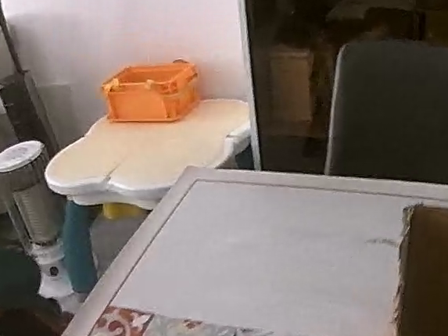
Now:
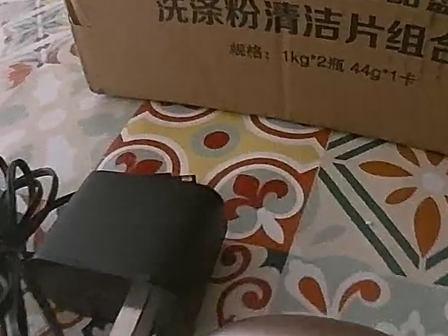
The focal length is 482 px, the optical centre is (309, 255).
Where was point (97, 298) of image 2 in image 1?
out of view
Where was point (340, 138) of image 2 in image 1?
out of view
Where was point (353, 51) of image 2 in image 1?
out of view
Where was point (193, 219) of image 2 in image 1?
out of view
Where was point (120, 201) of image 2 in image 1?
out of view
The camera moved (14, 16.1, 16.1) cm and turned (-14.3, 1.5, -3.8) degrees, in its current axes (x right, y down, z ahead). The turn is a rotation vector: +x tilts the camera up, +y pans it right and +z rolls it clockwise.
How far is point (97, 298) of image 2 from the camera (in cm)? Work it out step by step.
In image 1: out of view, so can't triangulate
Depth by eye ≈ 13.4 cm
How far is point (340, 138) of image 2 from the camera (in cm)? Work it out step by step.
In image 1: out of view, so can't triangulate
Depth by eye ≈ 19.9 cm
